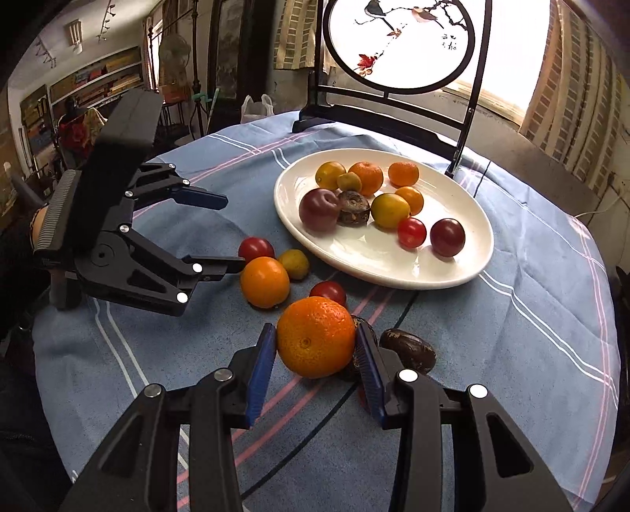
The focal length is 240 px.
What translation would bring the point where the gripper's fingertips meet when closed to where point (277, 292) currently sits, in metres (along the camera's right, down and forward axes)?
(-0.029, -0.019, 0.045)

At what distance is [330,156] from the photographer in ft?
1.05

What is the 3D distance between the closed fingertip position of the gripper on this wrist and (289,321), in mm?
21

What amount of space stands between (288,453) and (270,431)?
1.8cm

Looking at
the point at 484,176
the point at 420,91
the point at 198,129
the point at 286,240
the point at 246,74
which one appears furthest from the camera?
the point at 198,129

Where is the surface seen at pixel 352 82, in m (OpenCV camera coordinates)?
(0.192, -0.977, 0.994)

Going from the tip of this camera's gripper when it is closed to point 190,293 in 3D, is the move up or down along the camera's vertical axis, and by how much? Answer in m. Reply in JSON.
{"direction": "up", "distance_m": 0.020}

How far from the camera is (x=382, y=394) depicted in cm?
7.1

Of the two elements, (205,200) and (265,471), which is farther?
(205,200)

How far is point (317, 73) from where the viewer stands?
41.5 cm

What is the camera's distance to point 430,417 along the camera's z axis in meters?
0.06

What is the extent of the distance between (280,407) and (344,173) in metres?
0.24

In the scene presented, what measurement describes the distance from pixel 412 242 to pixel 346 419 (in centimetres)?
16.6

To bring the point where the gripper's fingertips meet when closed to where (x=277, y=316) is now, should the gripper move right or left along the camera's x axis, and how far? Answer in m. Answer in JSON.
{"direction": "left", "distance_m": 0.031}

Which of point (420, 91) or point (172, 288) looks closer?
point (172, 288)

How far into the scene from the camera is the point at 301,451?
0.12 metres

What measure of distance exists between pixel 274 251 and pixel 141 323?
14.1 centimetres

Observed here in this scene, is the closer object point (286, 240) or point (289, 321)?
point (289, 321)

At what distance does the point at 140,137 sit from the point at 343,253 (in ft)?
0.61

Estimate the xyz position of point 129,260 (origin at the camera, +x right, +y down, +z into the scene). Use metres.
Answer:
(-0.116, -0.005, 0.117)

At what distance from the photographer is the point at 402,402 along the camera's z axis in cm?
6.8

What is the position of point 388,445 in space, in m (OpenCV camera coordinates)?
(0.046, 0.113, 0.120)

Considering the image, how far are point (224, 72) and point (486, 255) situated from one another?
1893 mm

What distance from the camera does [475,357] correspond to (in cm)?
16.3

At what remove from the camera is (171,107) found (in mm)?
2264

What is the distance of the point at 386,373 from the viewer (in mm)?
80

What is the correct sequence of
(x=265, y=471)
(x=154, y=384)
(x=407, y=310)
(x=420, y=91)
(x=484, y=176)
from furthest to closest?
(x=484, y=176) → (x=420, y=91) → (x=407, y=310) → (x=265, y=471) → (x=154, y=384)
